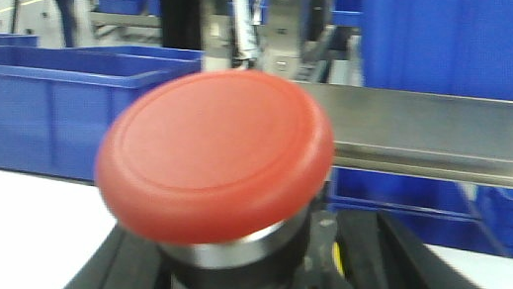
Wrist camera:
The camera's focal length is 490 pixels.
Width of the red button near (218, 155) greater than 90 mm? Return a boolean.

false

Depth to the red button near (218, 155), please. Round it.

The camera is 7 cm from the red button near (218, 155).

